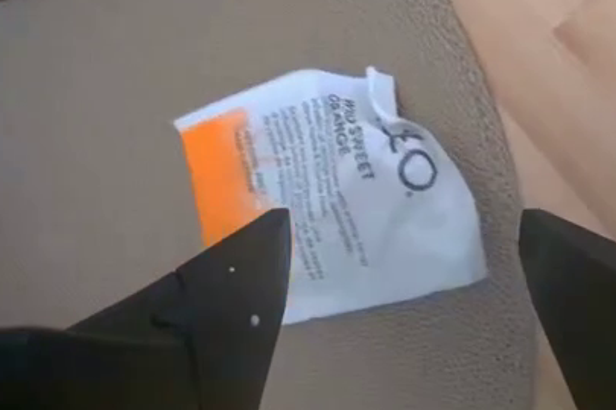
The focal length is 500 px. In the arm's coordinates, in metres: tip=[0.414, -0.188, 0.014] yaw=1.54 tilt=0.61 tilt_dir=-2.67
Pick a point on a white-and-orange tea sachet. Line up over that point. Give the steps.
White-and-orange tea sachet: pixel (330, 192)
Spot straight below the gripper: (426, 229)
Gap right in the picture ~ -0.024 m
Gap up in the picture ~ 0.009 m
Picture right, in the arm's axes = (cos(yaw), sin(yaw)) = (cos(1.54), sin(1.54)) = (0.031, 1.000)
Picture up, in the arm's axes = (-sin(yaw), cos(yaw)) = (-1.000, 0.031)
Move = gap right * picture right + gap up * picture up = -0.024 * (0.031, 1.000) + 0.009 * (-1.000, 0.031) = (-0.010, -0.024) m
Target = tip + move = (0.414, -0.188) + (-0.010, -0.024) = (0.404, -0.212) m
Length of the move = sqrt((-0.010)**2 + (-0.024)**2) = 0.026 m
Lined up before the move (within 0.02 m)? 0.026 >= 0.02, so no
